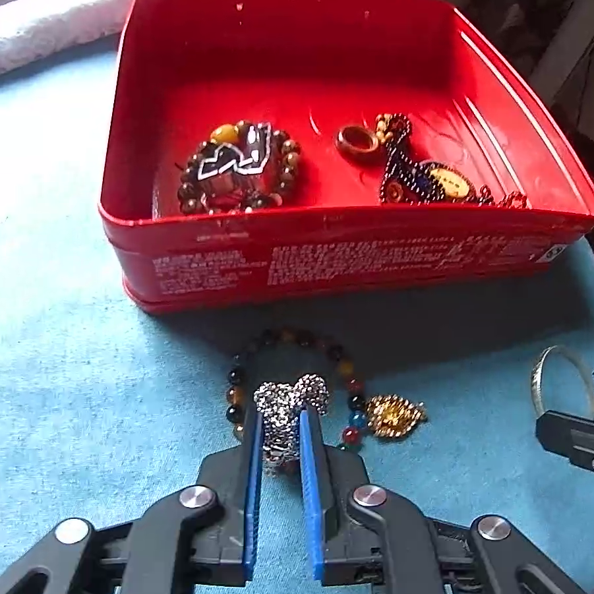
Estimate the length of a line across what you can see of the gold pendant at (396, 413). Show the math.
Physical size ≈ 1.9 cm
Edge pixels: (396, 395), (396, 438)
Size in pixels = 438 − 395 = 43 px
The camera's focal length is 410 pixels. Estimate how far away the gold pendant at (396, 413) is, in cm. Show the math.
Depth = focal length × physical size / size in pixels = 410 × 1.9 / 43 = 18.1 cm
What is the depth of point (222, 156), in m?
0.203
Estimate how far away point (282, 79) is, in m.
0.262
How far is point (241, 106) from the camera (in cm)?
24.4
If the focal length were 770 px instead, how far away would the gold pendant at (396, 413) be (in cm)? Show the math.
Depth = focal length × physical size / size in pixels = 770 × 1.9 / 43 = 34.0 cm
